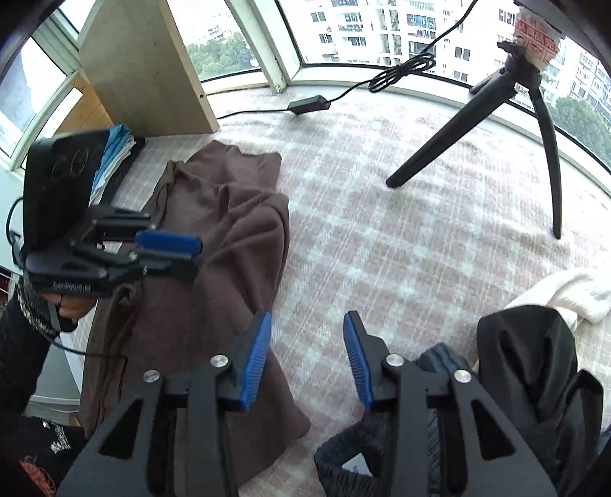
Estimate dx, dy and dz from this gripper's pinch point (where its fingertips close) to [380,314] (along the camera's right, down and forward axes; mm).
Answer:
(54, 7, 33)

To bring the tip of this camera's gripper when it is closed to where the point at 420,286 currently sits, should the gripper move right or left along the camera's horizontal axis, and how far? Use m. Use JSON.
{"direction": "right", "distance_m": 0.085}

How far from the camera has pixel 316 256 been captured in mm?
190

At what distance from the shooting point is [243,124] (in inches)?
11.01

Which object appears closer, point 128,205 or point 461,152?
point 461,152

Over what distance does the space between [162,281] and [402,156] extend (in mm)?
286

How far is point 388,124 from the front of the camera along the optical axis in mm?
212

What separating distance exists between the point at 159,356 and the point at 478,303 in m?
0.312

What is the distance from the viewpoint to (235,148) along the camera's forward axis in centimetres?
25.2

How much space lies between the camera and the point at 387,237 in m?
0.178

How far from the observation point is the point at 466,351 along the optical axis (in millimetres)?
133

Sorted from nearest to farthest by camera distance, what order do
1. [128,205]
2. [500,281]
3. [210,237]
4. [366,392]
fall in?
[366,392]
[500,281]
[210,237]
[128,205]

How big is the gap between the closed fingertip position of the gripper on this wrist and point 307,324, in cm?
4.9

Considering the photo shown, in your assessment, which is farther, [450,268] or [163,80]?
[163,80]

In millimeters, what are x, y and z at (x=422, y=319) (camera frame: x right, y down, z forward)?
(85, 47, 152)

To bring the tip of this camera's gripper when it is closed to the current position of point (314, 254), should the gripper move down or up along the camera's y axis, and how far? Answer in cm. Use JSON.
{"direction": "up", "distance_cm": 3.7}

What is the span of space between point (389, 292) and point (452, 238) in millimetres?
69

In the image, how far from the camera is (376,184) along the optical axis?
0.195 metres

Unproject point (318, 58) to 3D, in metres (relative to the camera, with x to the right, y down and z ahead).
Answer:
(0.020, -0.309, 0.272)

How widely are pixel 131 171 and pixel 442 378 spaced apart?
0.548m

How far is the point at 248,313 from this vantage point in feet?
0.575

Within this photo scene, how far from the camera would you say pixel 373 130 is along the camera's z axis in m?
0.214

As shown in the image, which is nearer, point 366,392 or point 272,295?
point 366,392

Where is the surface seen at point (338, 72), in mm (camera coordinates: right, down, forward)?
(47, -266, 263)

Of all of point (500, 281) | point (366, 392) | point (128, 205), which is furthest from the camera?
point (128, 205)

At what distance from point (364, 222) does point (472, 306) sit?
11.1cm

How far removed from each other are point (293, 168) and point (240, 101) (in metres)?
0.196
